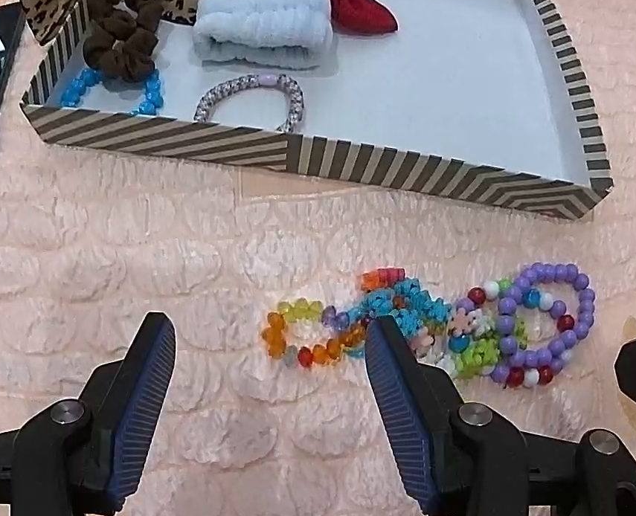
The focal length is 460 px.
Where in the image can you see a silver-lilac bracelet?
(252, 97)

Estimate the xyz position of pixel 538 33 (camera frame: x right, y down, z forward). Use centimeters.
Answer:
(17.6, -16.7, 29.6)

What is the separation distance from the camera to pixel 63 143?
0.23m

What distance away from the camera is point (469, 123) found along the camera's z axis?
0.26m

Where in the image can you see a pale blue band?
(267, 30)

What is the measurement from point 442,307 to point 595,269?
0.11m

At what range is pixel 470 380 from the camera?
20.7 cm

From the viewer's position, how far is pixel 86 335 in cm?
19.3

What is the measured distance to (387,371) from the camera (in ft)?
0.34

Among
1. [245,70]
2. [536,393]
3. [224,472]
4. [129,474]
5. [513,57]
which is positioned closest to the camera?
[129,474]

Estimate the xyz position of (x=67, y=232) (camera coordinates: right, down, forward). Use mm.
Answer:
(-127, -11, 208)

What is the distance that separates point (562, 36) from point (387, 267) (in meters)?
0.22

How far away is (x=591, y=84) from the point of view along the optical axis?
0.989ft

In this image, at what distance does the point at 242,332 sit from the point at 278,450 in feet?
0.18

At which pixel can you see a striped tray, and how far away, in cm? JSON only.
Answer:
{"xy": [423, 167], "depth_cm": 21.3}

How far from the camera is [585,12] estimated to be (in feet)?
1.13

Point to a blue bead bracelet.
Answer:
(148,93)

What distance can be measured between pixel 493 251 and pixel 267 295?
0.397 ft

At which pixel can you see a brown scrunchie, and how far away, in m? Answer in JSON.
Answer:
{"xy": [126, 30], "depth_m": 0.223}

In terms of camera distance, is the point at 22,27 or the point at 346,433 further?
the point at 22,27

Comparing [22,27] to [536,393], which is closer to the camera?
[536,393]

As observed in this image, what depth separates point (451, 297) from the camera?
8.72 inches
